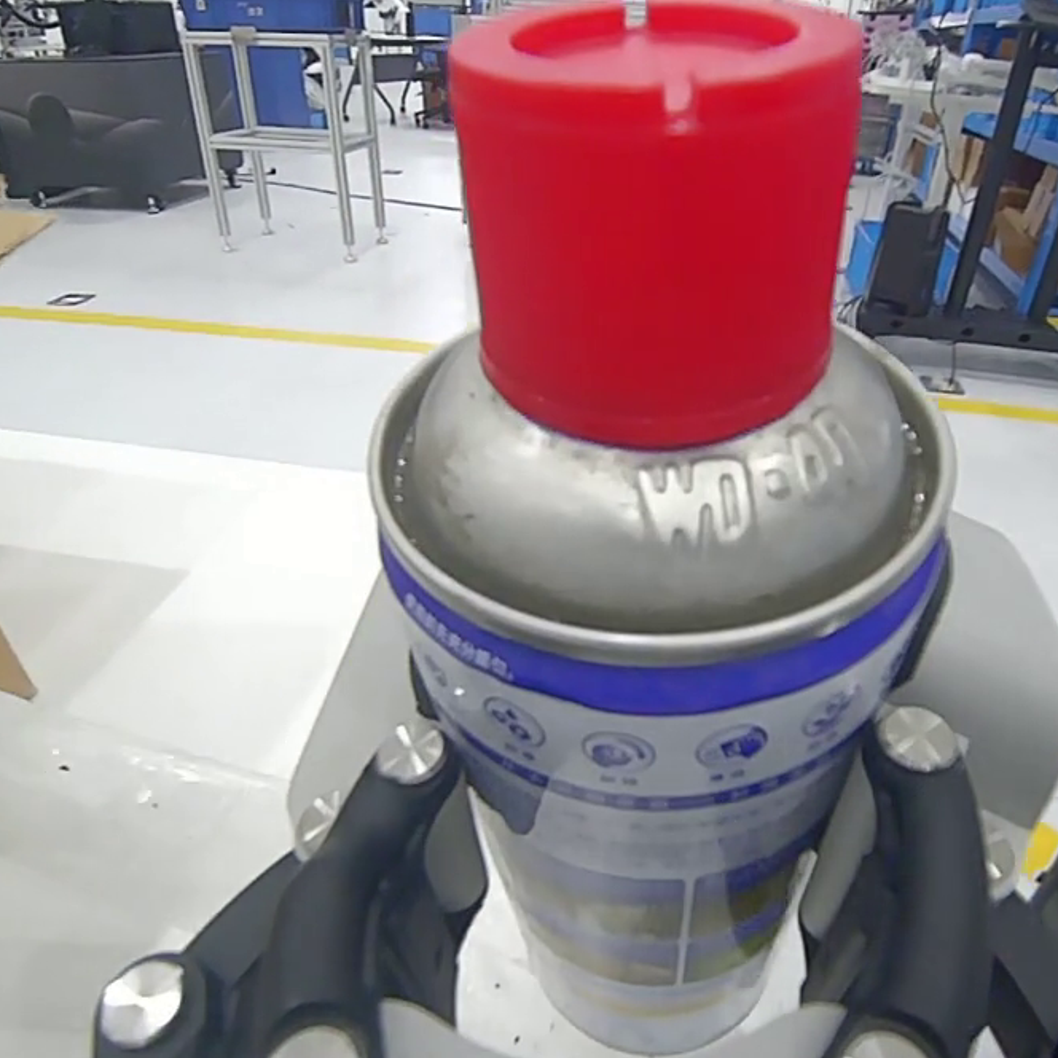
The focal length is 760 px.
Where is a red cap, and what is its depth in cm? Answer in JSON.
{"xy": [662, 174], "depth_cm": 5.4}
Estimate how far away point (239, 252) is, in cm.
310.8
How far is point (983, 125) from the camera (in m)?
2.376
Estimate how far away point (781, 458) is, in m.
0.071
